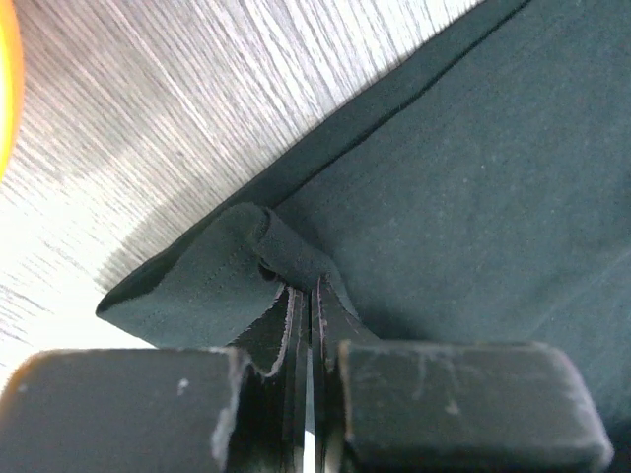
Operator: In three-dimensional space, how far apart are point [593, 93] and point [140, 183]?
Robot: 8 inches
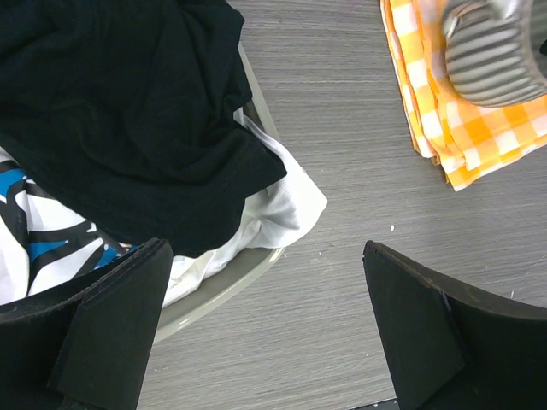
Operator: In three-dimensional space, how far apart are point [448, 312] and point [286, 262]?
Robot: 9 inches
